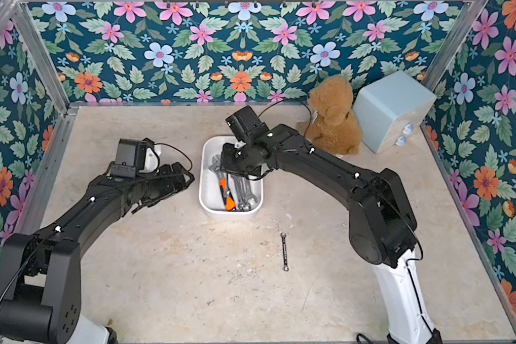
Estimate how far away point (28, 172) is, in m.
1.083
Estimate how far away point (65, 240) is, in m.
0.487
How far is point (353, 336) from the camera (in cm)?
79.2
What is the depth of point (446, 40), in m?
1.066
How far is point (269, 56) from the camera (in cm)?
113.1
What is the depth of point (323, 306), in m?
0.835
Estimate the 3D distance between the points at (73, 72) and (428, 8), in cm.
105.0
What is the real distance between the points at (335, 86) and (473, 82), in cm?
37.6
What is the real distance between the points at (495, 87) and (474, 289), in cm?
49.2
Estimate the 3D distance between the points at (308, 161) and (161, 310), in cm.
48.7
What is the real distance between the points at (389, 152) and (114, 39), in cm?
87.3
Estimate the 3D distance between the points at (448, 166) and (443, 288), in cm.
39.8
